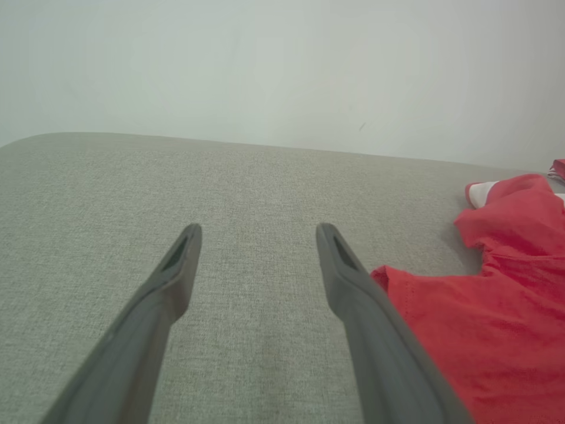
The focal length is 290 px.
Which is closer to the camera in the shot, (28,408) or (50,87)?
(28,408)

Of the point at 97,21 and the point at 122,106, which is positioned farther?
the point at 122,106

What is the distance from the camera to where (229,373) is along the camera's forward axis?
0.523 ft

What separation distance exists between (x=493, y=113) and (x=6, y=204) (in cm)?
86.7

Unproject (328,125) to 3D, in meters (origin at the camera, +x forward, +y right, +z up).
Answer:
(0.642, 0.099, 0.189)

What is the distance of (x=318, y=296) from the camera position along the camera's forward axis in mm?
209

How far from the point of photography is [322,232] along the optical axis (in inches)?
4.13

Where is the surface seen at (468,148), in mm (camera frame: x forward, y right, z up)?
(701, 432, 147)

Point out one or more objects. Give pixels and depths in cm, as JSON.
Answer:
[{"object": "leg hem", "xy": [393, 282], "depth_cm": 20.8}]

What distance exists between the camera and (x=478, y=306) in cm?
20.4

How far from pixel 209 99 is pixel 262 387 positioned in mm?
563

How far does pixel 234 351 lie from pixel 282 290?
0.056 metres

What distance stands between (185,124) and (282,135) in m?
0.214

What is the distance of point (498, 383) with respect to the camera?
17.0 cm

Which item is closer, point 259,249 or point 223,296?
point 223,296

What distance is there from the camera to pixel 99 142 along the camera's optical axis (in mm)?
399

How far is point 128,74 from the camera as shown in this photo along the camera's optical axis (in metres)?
0.545

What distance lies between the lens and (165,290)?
0.247 ft
